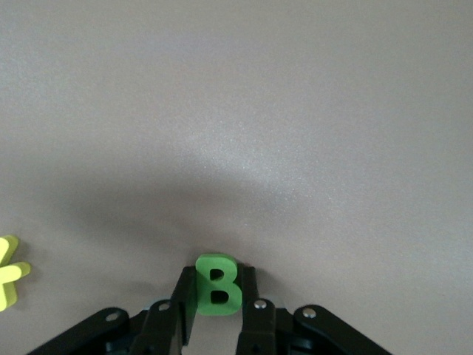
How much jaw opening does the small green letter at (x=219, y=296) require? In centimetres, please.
1.9 cm

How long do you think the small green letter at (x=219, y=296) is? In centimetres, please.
3.1 cm

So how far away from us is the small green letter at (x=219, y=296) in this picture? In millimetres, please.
147 mm

